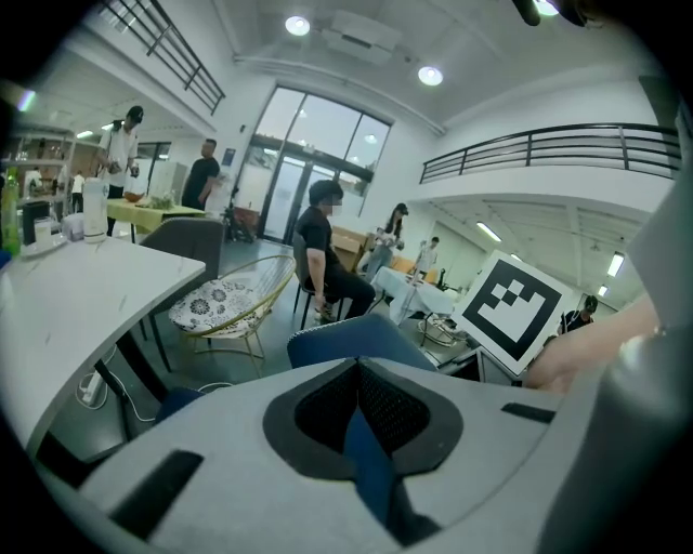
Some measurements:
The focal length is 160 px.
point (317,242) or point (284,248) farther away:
point (284,248)
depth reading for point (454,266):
538 cm
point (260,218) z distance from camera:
392 cm
